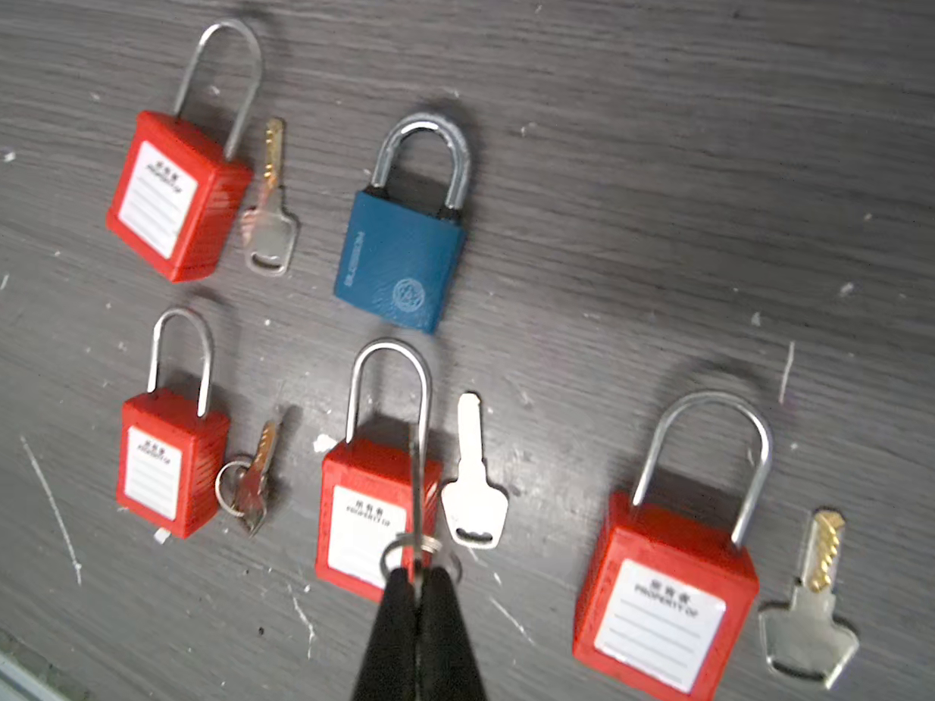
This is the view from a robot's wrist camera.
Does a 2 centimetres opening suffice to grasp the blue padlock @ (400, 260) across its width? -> no
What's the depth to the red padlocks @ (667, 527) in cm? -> 14.7
